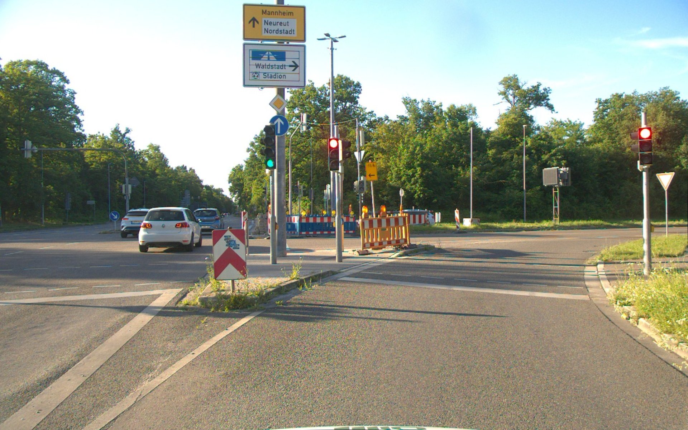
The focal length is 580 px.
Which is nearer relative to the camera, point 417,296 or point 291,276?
point 417,296

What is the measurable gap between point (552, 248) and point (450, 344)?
52.6 feet

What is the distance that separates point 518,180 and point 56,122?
61.0 metres

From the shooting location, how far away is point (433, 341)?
22.2 feet

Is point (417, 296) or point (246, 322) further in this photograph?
point (417, 296)

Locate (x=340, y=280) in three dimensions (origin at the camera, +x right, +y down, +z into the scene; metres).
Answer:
(-0.19, 1.31, 11.60)

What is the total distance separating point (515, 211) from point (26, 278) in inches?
2270

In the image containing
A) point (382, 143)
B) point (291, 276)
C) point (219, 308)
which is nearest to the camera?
point (219, 308)

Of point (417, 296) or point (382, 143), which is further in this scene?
point (382, 143)

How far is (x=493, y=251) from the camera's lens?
778 inches

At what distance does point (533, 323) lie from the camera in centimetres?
790

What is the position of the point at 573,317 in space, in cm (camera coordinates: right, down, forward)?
(324, 146, 838)

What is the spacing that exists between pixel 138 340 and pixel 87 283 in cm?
570

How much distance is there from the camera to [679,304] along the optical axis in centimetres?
748

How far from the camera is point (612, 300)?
965 cm

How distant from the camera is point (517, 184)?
66.9 metres

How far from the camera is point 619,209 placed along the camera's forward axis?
70424mm

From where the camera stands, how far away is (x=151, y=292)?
33.4ft

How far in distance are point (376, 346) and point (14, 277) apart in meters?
9.78

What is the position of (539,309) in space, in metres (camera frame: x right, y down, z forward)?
(2.91, 1.44, 8.89)

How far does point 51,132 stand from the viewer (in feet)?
243

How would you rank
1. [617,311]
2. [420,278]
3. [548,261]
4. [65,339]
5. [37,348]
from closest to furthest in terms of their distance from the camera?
[37,348], [65,339], [617,311], [420,278], [548,261]

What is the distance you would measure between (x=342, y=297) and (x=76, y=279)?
6.16 meters
